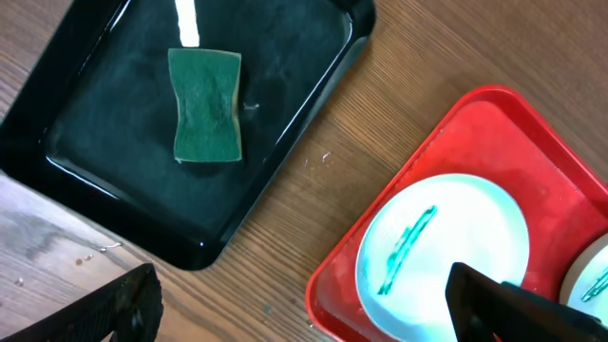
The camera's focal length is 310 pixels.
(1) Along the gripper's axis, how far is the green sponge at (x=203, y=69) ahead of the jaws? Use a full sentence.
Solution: The forward distance from the fingertips along the gripper's pointing direction to the green sponge at (x=203, y=69) is 178 mm.
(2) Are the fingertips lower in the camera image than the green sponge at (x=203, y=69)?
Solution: Yes.
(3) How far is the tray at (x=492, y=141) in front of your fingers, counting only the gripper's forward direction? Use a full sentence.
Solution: The forward offset of the tray at (x=492, y=141) from the gripper's fingertips along the gripper's pointing direction is 222 mm.
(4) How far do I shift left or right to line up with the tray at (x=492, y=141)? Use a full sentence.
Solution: The lateral offset of the tray at (x=492, y=141) from the gripper fingertips is 191 mm to the right.
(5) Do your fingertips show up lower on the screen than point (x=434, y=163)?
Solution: Yes.
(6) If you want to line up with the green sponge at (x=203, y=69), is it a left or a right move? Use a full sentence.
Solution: To grasp the green sponge at (x=203, y=69), the jaws have to slide left.
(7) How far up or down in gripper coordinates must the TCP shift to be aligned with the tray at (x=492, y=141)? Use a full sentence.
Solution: The up/down offset of the tray at (x=492, y=141) from the tool axis, in gripper coordinates, is 36 mm down.
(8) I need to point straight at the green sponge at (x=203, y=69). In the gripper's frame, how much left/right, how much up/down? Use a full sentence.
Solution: To center the green sponge at (x=203, y=69) on the tool axis, the gripper moves 78 mm to the left and 38 mm up.
